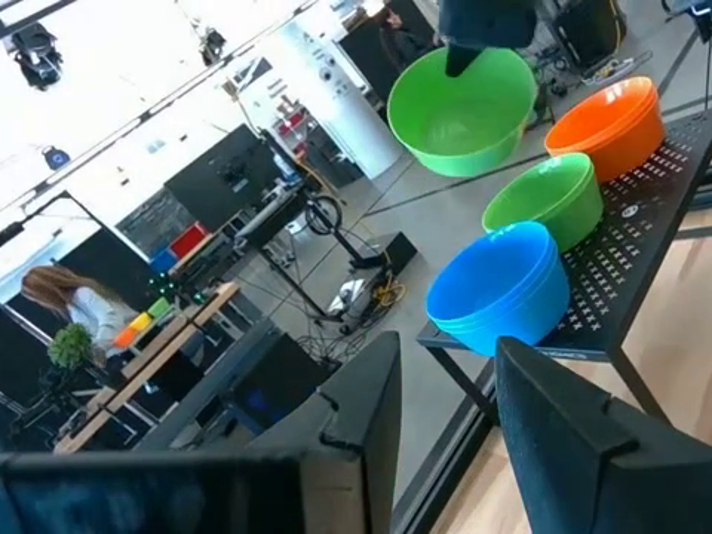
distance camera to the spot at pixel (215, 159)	3.14 meters.
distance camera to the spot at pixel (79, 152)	4.28 meters.
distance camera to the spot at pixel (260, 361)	2.65 meters.
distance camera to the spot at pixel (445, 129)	0.42 meters.
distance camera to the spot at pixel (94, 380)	3.12 meters.
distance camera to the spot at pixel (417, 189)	4.91 meters.
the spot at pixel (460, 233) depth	3.39 meters.
